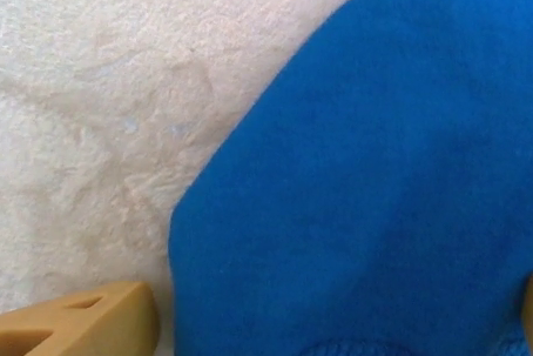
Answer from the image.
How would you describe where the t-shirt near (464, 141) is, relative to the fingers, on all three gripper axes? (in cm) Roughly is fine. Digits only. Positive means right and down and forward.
[3, -3, 2]

